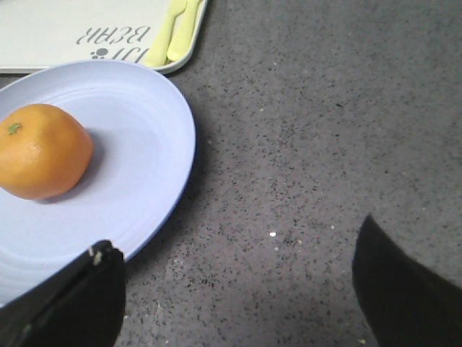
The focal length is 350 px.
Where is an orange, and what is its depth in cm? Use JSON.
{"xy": [45, 146], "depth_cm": 25.4}
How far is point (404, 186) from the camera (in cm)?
26.0
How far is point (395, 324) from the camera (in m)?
0.090
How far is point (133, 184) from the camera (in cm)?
28.9
